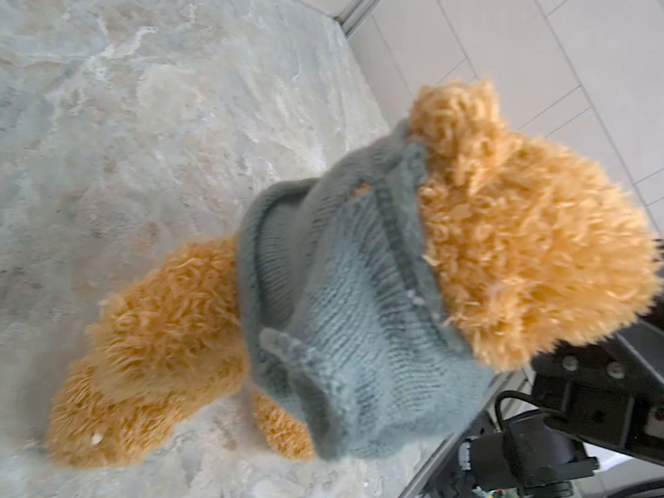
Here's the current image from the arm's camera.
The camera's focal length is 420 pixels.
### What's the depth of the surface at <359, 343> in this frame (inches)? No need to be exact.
The camera is 5 inches from the surface at <359, 343>.

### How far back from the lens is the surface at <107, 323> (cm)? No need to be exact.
Depth: 20 centimetres.

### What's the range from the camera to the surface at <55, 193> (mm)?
It's 339 millimetres away.

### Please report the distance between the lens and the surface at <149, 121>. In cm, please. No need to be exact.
43 centimetres.

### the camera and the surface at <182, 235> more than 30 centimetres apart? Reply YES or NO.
YES.

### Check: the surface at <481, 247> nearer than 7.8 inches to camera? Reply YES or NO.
YES.

